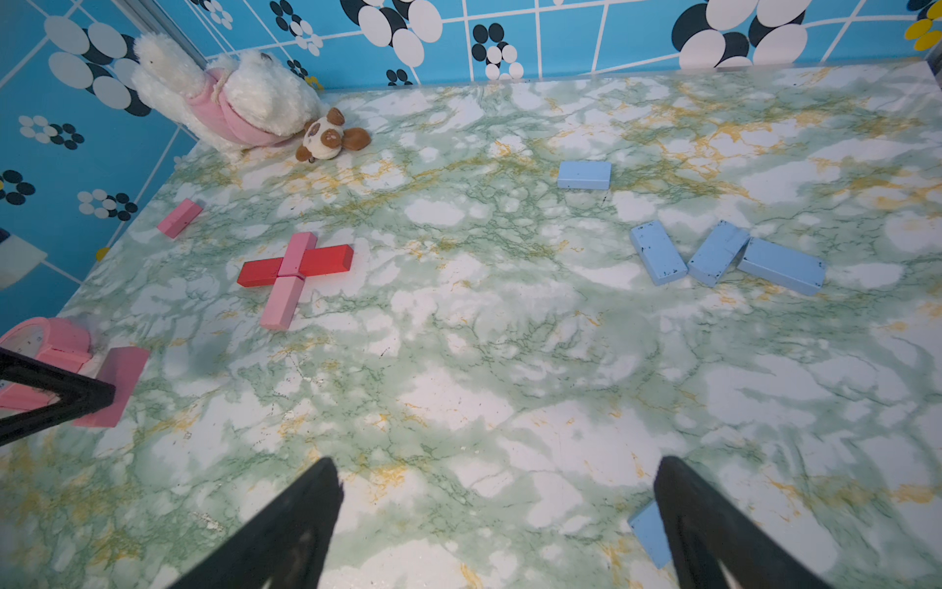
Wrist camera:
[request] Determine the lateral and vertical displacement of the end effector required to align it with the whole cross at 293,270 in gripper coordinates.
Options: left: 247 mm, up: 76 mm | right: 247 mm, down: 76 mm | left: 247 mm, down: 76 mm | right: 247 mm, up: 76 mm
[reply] left: 247 mm, down: 76 mm
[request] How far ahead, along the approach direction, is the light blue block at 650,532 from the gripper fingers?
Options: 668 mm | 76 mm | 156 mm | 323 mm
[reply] 76 mm
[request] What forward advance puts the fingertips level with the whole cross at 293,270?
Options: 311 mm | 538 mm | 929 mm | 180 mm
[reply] 311 mm
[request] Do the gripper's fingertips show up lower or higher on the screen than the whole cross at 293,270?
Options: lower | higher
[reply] lower
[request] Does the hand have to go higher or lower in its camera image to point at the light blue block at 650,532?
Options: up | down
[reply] down
